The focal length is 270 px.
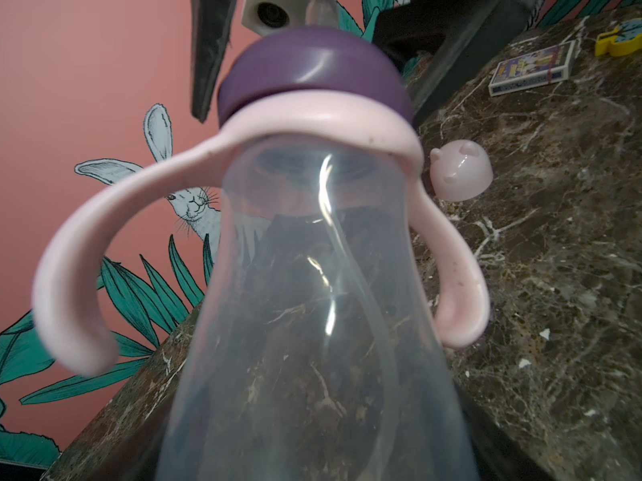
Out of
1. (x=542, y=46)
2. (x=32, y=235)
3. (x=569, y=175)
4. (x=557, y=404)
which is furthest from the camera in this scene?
(x=542, y=46)

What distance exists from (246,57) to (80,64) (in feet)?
1.66

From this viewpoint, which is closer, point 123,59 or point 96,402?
point 123,59

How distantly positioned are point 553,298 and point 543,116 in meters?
0.24

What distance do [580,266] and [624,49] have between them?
0.972 ft

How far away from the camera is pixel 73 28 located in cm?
36.4

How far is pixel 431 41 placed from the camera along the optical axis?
10.8cm

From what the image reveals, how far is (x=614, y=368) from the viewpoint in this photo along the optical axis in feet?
0.63

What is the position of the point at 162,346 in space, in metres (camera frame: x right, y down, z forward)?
(-0.297, 0.186, 0.501)

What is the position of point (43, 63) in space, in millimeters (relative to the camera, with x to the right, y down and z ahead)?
(-390, -233, 358)

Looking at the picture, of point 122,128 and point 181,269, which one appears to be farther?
point 181,269

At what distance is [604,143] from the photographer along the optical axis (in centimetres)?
28.5

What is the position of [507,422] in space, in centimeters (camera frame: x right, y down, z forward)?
(13.4, 12.2, 20.2)

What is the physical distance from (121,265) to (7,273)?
0.468 feet

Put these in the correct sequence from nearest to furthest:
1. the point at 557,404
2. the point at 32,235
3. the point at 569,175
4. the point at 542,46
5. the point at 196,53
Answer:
the point at 196,53 → the point at 557,404 → the point at 569,175 → the point at 32,235 → the point at 542,46

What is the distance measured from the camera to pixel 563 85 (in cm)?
35.9

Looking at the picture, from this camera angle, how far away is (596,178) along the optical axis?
0.884 ft

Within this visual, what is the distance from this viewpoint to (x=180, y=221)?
506 millimetres

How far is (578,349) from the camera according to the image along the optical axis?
0.20m

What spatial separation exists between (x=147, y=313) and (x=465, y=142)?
59.3 cm

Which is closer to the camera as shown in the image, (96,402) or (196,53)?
(196,53)

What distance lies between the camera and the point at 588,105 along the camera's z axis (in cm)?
32.1

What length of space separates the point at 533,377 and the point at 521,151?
0.812ft
